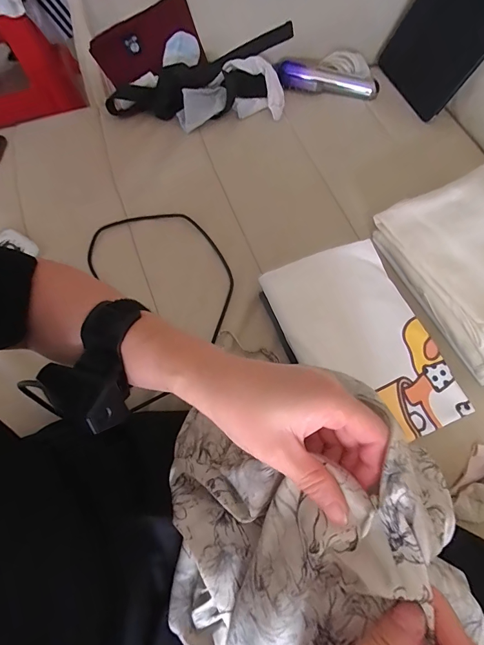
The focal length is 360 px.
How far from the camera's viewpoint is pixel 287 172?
65.1 centimetres

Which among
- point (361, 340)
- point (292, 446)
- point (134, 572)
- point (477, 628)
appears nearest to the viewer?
point (292, 446)

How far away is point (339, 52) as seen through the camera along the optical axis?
70.1 centimetres

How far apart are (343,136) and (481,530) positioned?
0.639m

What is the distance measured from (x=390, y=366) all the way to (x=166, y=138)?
0.530 m

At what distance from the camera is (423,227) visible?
51.1 cm

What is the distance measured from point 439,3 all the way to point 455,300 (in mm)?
545

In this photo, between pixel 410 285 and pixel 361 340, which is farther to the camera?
pixel 410 285

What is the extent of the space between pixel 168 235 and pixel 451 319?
16.94 inches

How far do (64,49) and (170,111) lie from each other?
0.758 m

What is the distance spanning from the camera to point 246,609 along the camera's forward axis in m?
0.261

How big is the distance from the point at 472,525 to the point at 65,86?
144.5 centimetres

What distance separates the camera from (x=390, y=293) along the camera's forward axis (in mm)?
460

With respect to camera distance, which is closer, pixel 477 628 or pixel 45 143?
pixel 477 628

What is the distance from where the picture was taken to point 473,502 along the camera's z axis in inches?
18.28

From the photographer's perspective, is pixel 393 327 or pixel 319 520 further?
pixel 393 327

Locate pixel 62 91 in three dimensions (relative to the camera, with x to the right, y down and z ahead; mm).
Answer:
(-559, -717, 1132)

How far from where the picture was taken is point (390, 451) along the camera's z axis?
0.201 metres

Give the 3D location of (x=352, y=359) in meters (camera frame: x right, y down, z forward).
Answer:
(0.133, 0.045, 0.439)

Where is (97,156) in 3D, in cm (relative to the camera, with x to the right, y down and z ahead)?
(-25.5, -29.3, 64.1)

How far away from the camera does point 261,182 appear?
2.128 ft

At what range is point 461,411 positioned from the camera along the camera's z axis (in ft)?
1.364

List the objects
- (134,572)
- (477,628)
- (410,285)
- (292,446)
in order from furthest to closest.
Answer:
(410,285)
(134,572)
(477,628)
(292,446)
